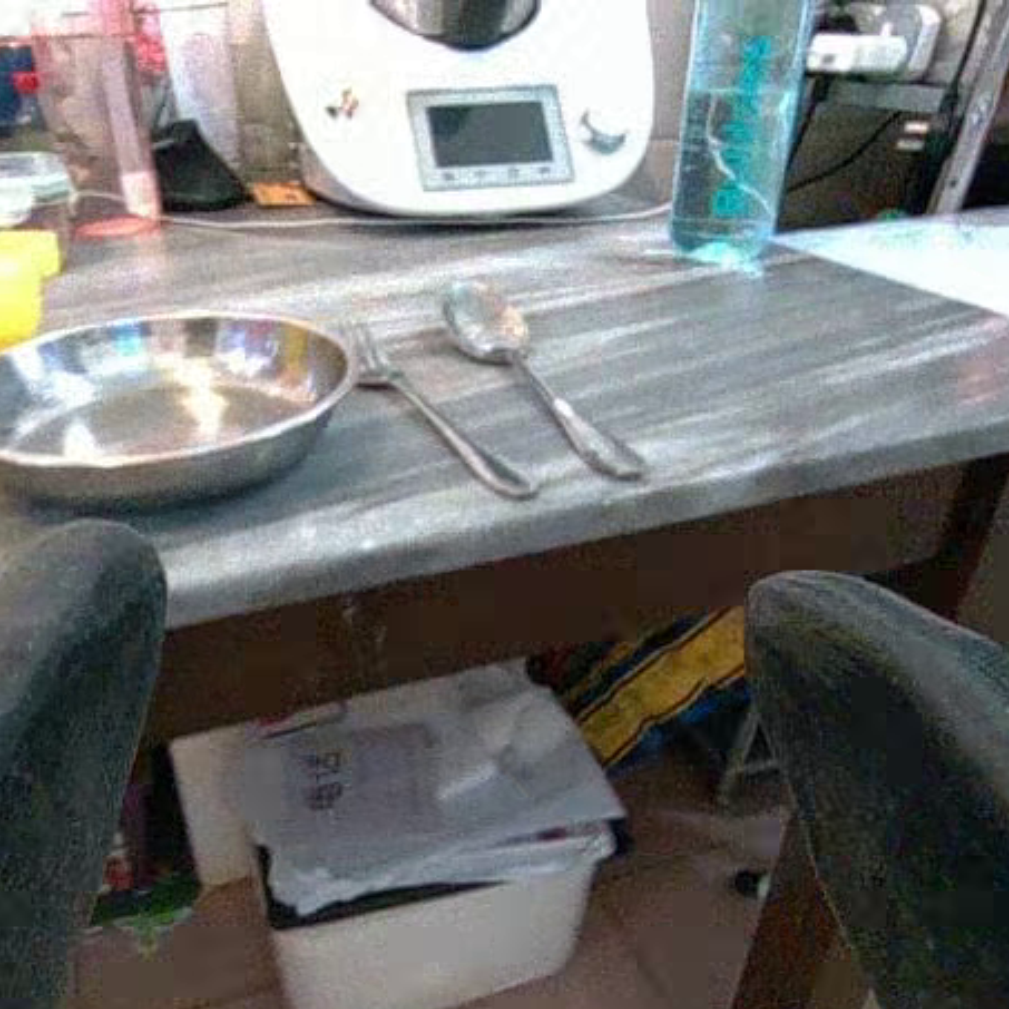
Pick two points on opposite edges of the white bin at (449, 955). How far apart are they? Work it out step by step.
Real size ~ 29.0 cm
Opposite edges: (285, 991), (579, 928)
Size in pixels = sqrt((579 - 285)**2 + (991 - 928)**2) = 301 px
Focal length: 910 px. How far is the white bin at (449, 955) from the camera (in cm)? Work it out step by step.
Distance = focal length * real size / size in pixels = 910 * 29.0 / 301 = 87.7 cm
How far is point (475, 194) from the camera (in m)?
0.674
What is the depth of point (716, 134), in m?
0.565
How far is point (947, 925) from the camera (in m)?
0.068
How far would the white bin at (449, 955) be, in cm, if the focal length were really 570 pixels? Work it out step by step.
Distance = focal length * real size / size in pixels = 570 * 29.0 / 301 = 54.9 cm
